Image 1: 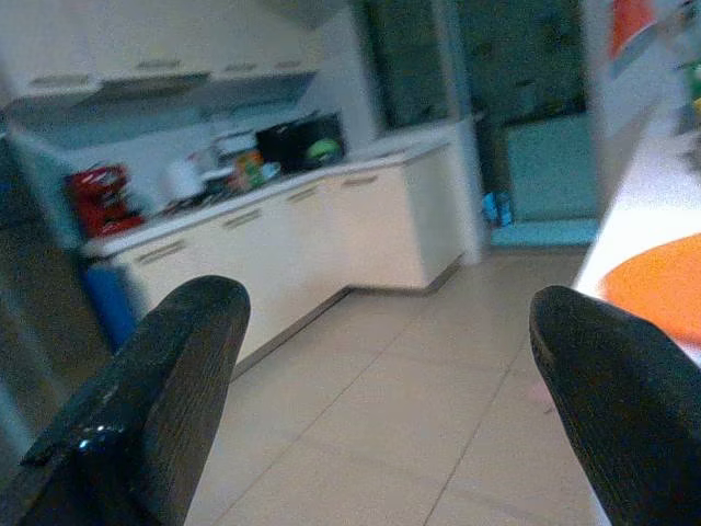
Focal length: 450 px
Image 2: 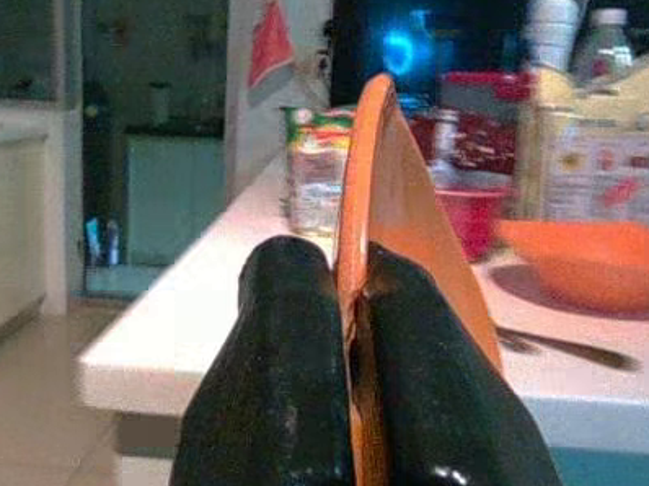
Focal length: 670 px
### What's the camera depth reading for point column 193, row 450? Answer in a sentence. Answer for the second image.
It's 2.6 inches away.

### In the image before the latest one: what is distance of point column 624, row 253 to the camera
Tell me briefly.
Depth: 18.2 inches.

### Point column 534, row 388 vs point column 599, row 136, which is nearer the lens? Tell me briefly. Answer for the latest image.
Should be point column 534, row 388.

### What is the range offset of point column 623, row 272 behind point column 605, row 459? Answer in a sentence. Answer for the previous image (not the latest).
That's about 12.6 inches.

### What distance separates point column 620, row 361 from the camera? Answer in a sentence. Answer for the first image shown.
It's about 2.8 inches away.

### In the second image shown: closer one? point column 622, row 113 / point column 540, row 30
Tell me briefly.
Going with point column 622, row 113.

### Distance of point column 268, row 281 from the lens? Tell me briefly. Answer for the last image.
3.2 inches.

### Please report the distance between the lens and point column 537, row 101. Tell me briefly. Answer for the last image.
About 30.1 inches from the camera.

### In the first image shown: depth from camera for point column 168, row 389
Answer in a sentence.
I'd say 2.5 inches.

